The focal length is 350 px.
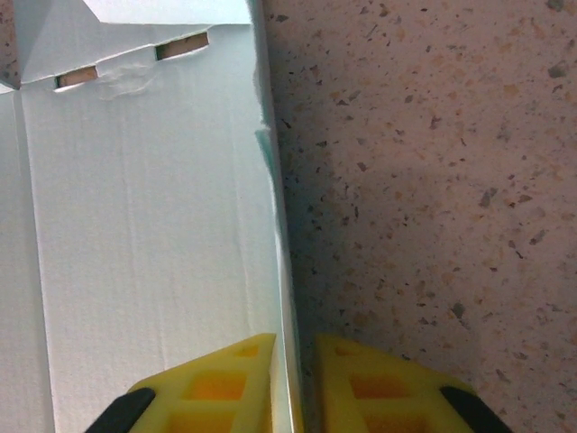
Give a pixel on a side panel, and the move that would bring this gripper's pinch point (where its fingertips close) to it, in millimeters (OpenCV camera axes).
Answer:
(152, 207), offset (-48, -39, 28)

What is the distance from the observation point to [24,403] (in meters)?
0.14

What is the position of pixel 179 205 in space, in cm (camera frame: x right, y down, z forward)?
(-3.7, -0.5, 11.8)

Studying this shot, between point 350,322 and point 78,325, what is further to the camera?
point 78,325

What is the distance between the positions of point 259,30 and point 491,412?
11.3 cm

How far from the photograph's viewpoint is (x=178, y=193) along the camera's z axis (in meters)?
0.12

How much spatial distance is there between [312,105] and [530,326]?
0.09 m

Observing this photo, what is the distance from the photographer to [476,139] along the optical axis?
9.6cm

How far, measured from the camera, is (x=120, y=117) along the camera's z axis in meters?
0.12

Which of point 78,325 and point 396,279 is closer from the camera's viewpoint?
point 396,279

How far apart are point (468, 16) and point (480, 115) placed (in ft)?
0.09

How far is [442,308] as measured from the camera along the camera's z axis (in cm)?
9.9

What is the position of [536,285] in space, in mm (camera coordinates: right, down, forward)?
(66, 17, 93)

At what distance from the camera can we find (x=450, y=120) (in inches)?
3.84

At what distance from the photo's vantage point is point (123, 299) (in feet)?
0.41

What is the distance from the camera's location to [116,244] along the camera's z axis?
12.5cm
